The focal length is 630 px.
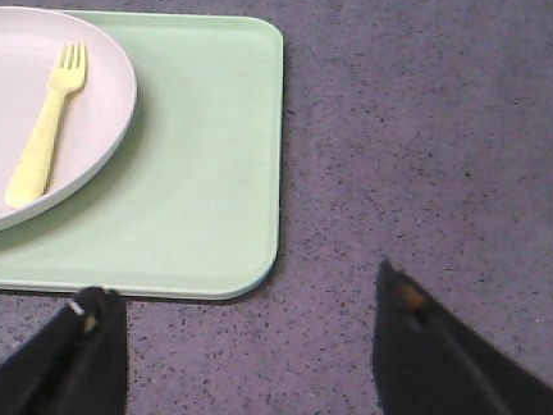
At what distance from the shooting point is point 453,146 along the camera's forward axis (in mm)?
427

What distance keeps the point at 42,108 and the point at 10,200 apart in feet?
0.28

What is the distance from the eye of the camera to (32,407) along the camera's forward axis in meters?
0.07

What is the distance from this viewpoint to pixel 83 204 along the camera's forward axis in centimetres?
37.9

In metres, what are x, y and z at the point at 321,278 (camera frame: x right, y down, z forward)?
(0.025, 0.039, 0.356)

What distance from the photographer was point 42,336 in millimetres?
93

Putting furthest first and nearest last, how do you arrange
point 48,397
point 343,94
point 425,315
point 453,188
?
point 343,94
point 453,188
point 425,315
point 48,397

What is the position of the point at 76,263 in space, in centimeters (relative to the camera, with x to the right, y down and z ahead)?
(-11.3, 3.1, 35.2)

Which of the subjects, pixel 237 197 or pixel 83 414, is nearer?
pixel 83 414

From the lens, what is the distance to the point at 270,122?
1.414 feet

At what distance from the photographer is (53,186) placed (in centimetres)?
38.5

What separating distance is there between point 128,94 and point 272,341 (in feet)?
0.62

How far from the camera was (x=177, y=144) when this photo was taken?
1.363 feet

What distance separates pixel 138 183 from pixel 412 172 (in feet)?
0.57

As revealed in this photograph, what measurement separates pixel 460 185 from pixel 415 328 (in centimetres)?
32.5

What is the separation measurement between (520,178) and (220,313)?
0.686 ft

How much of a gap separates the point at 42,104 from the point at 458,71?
307 millimetres

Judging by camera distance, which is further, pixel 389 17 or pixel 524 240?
pixel 389 17

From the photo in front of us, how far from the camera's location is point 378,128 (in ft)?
1.43

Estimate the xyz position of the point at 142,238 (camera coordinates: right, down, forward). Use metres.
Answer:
(-0.078, 0.018, 0.365)

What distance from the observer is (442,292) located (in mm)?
353

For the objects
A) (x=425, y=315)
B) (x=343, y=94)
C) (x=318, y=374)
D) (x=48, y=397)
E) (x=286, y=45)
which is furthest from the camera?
(x=286, y=45)

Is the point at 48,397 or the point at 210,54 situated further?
the point at 210,54
